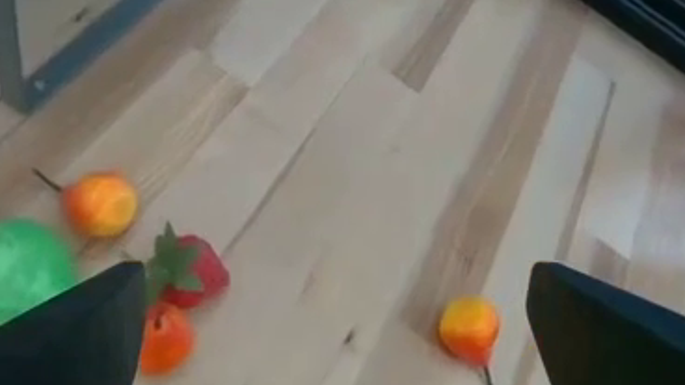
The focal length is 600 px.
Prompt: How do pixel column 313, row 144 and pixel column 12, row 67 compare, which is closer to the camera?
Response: pixel column 12, row 67

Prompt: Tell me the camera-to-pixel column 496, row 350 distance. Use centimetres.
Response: 33.8 cm

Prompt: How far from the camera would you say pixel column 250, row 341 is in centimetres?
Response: 28.6 cm

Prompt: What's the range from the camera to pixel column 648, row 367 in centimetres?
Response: 8.0 cm

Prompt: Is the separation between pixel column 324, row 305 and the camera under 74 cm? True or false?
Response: true

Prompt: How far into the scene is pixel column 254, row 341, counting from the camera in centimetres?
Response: 28.7 cm

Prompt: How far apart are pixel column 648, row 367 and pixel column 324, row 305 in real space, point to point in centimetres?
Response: 23.7 cm

